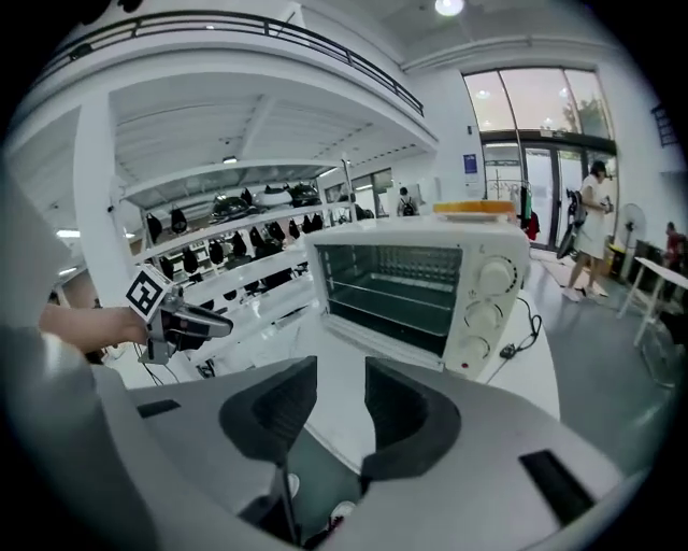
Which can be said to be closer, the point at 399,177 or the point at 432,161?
the point at 432,161

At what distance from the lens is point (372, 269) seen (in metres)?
0.577

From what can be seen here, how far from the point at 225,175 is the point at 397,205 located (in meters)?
3.817

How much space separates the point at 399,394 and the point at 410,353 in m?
0.274

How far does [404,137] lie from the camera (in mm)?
2409

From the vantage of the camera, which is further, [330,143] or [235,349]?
[330,143]

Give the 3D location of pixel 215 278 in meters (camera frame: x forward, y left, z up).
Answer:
(1.292, 1.178, 0.000)

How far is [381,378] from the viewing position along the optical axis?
0.082 metres

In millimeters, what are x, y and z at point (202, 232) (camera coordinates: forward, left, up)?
(851, 912, 296)

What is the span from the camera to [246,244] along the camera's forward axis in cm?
154.6

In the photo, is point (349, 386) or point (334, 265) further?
point (334, 265)

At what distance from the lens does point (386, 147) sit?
131.75 inches

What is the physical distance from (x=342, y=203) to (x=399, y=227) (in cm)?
154.2

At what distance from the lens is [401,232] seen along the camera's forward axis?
226mm

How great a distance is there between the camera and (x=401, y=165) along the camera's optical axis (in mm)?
3752

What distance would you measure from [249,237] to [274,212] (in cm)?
64.7

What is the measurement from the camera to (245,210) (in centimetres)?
106.6
